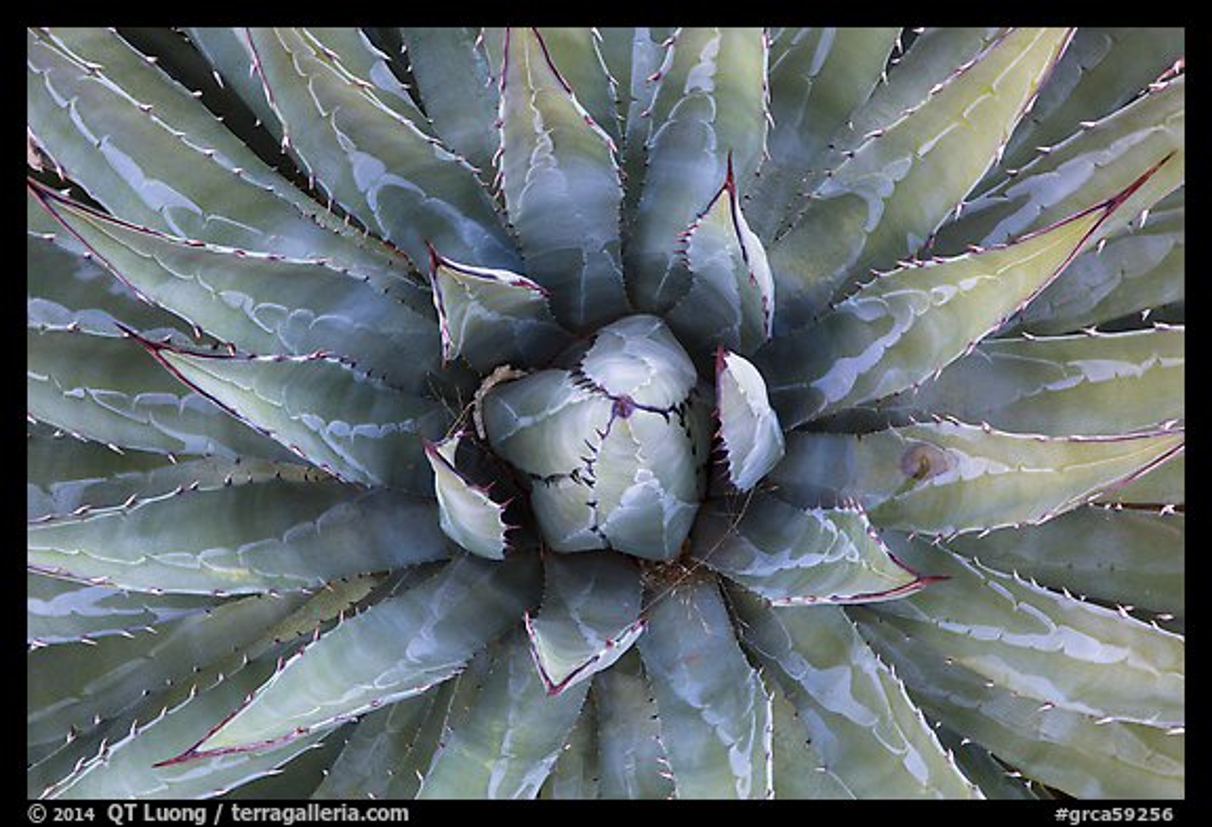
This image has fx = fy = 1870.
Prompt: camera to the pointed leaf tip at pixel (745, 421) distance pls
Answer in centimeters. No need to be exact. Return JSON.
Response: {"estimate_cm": 70}

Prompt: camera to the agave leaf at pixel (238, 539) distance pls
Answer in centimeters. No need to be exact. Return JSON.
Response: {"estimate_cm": 76}

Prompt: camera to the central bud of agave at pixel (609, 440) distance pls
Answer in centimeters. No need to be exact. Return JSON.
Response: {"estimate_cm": 69}

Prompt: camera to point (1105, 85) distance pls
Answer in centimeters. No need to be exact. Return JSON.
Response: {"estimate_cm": 84}

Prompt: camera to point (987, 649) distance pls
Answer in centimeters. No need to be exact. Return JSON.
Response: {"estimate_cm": 78}

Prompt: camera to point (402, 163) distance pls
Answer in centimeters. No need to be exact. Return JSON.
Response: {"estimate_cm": 75}

